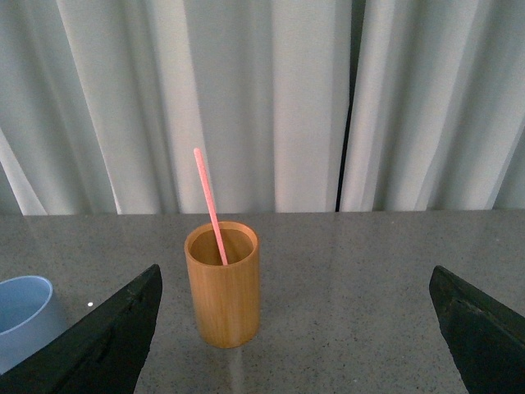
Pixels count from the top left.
Question: If I'm the end effector, what's the offset to the blue cup from my fingertips?
A: right by 224 mm, down by 178 mm, forward by 111 mm B: left by 224 mm, down by 178 mm, forward by 111 mm C: left by 224 mm, up by 178 mm, forward by 111 mm D: right by 224 mm, up by 178 mm, forward by 111 mm
Answer: B

